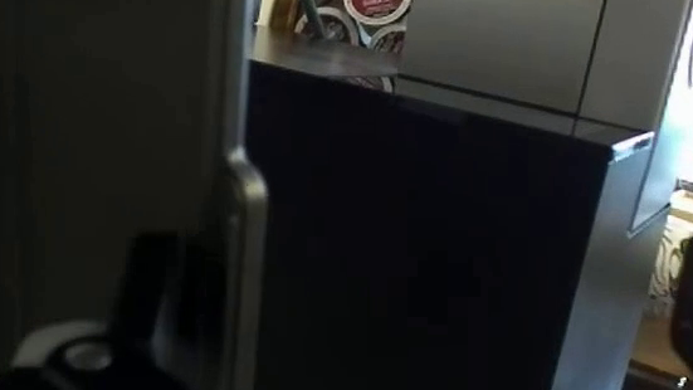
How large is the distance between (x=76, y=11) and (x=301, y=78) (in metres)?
0.212

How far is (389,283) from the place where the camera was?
39.8cm

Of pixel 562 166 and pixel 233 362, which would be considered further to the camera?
pixel 562 166

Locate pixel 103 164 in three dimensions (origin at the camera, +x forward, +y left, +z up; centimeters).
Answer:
(19.6, 5.3, 0.7)

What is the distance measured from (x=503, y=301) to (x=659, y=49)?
0.434 feet

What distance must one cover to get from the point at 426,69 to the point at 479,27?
3.3 cm

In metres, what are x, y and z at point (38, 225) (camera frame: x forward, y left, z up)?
(0.222, 0.076, -0.008)

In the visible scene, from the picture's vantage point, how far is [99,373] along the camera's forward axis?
0.110 meters

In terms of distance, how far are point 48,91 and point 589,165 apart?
21.2 centimetres

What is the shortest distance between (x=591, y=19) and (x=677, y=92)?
0.050 m

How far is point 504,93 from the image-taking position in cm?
44.0

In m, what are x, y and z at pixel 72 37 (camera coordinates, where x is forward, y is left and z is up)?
(0.196, 0.060, 0.035)

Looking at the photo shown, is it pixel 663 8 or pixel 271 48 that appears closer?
pixel 663 8

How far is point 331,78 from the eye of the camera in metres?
0.397

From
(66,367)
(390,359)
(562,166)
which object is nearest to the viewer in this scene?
(66,367)

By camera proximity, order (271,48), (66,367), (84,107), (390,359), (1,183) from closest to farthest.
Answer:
(66,367)
(84,107)
(1,183)
(390,359)
(271,48)

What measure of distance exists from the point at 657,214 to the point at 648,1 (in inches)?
4.22

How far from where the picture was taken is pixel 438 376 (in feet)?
1.289

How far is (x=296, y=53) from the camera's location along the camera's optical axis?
49.0 cm

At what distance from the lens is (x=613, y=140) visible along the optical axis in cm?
36.6

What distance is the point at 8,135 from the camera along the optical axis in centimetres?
22.2

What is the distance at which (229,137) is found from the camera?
168 mm

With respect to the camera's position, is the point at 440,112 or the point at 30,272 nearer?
the point at 30,272
